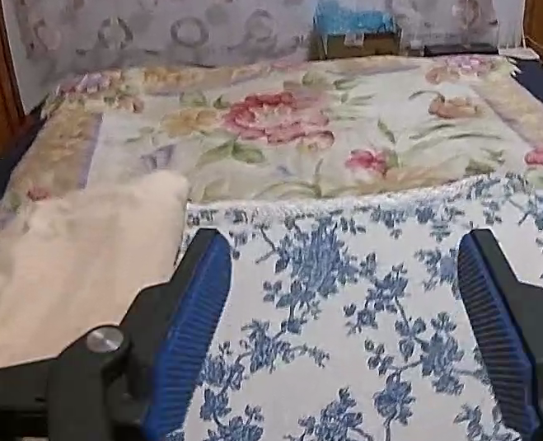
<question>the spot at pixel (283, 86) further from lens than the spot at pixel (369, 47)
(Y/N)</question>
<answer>N</answer>
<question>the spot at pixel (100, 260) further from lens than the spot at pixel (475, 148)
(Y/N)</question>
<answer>N</answer>
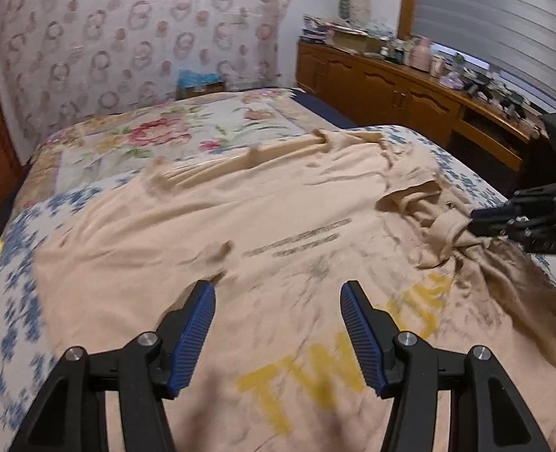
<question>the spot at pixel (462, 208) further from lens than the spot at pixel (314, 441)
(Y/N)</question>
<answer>Y</answer>
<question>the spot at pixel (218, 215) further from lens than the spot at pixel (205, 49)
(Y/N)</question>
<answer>N</answer>
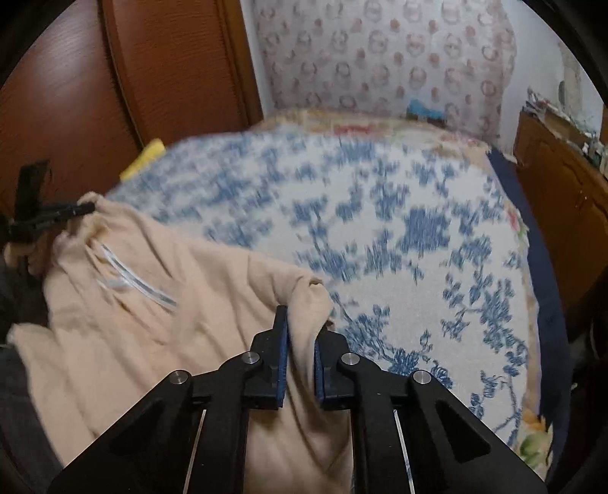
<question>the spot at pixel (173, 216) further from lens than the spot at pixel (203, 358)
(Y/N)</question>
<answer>Y</answer>
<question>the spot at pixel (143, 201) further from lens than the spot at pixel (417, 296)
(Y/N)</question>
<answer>Y</answer>
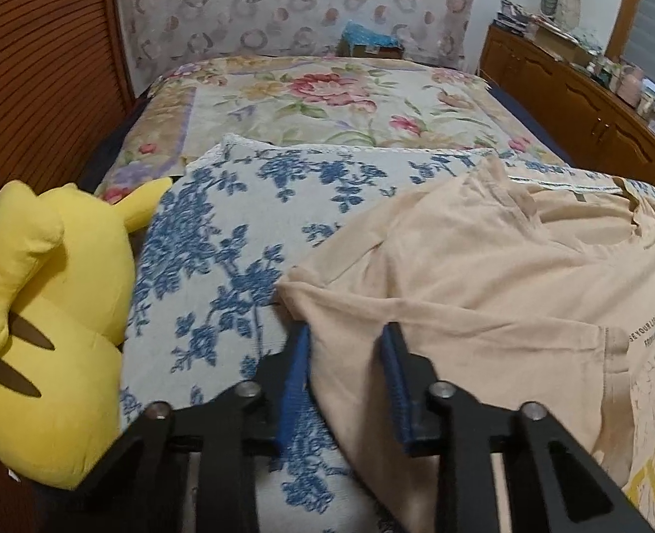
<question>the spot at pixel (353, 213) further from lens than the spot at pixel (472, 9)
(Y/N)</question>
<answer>N</answer>
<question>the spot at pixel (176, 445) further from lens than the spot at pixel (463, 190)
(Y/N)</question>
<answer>N</answer>
